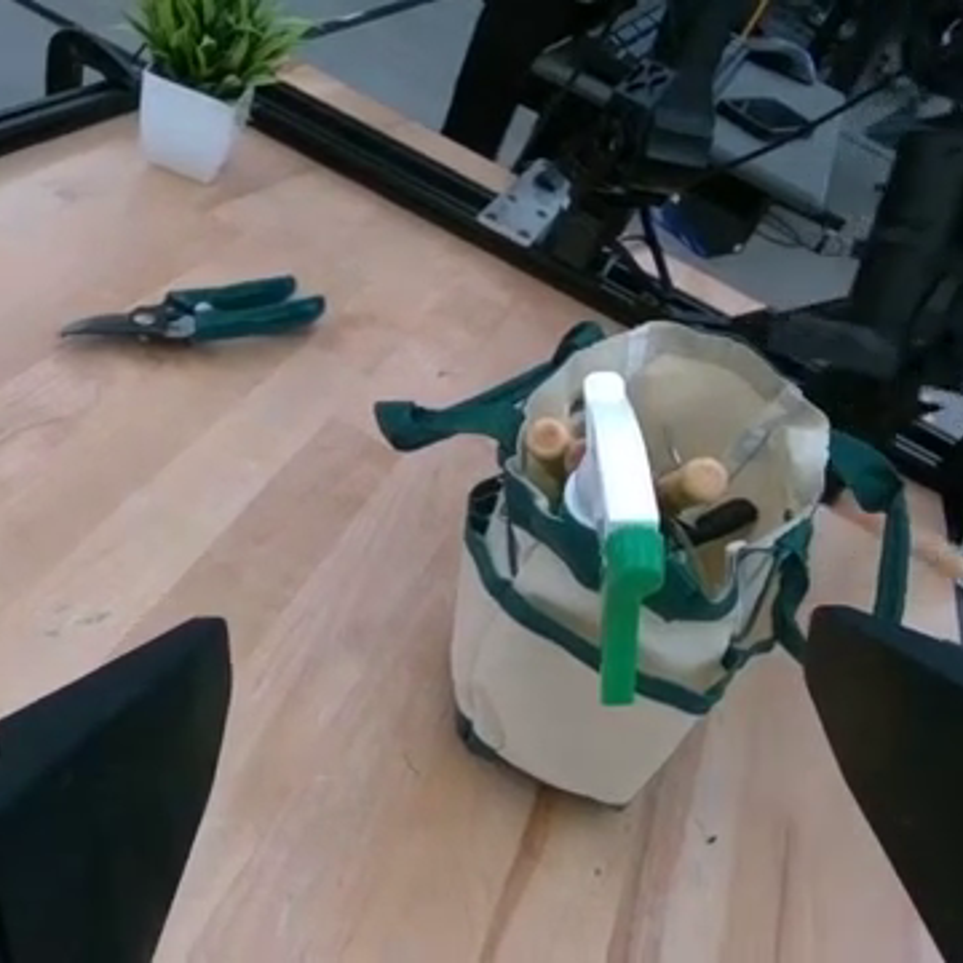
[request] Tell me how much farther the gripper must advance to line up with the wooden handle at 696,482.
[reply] 20.4 centimeters.
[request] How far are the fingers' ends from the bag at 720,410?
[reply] 35.4 centimeters.
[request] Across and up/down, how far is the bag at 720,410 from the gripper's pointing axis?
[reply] Right by 13.3 centimeters, then down by 5.5 centimeters.
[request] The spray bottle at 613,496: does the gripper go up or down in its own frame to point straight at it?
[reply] Down.
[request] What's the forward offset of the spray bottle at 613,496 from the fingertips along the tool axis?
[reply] 12.9 centimeters.
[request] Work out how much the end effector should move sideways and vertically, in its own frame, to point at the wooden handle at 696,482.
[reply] Right by 8.7 centimeters, then down by 5.1 centimeters.
